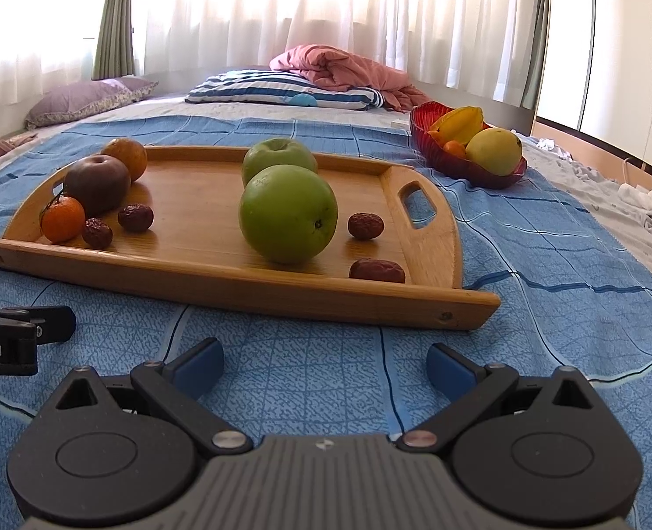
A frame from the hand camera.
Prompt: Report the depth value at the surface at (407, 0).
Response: 118.9 cm.

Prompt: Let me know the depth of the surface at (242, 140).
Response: 47.7 cm.

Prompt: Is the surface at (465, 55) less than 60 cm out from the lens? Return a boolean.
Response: False

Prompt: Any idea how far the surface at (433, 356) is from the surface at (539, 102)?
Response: 177.7 cm.

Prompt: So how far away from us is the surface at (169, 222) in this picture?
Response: 23.2 cm.

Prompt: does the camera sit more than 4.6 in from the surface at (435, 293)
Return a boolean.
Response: True

